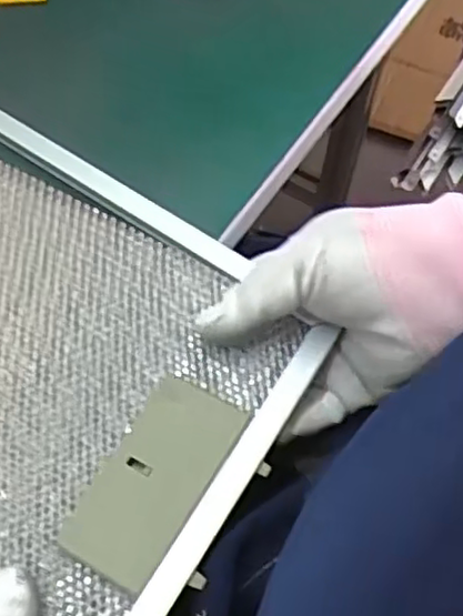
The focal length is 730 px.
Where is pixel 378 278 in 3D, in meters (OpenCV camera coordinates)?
(0.058, -0.012, 0.293)

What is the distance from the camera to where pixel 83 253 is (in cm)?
34.9

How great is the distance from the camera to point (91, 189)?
0.363 meters

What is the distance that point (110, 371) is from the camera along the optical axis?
0.319 meters

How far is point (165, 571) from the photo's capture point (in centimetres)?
27.3

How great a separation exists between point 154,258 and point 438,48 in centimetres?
128.4

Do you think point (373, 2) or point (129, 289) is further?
point (373, 2)

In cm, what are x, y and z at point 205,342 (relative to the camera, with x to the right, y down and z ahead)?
(-1.1, 1.5, 32.5)

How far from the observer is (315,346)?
1.057 feet

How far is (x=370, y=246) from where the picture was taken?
29.4cm

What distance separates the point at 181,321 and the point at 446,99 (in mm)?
384

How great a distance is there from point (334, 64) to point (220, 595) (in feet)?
1.904

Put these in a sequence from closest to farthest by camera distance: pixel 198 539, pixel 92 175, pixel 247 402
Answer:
pixel 198 539, pixel 247 402, pixel 92 175

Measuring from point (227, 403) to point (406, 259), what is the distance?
0.309ft

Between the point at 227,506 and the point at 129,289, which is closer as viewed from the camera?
the point at 227,506

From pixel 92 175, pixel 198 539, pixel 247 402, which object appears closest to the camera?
pixel 198 539

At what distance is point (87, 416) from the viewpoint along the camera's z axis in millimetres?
310

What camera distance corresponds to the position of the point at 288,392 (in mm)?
312

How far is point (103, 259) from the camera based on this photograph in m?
0.347

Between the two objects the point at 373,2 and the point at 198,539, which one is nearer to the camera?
the point at 198,539

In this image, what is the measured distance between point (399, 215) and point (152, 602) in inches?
7.18

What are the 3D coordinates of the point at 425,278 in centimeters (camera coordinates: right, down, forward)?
(7.7, -1.2, 29.4)

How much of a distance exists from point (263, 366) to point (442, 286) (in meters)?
0.082
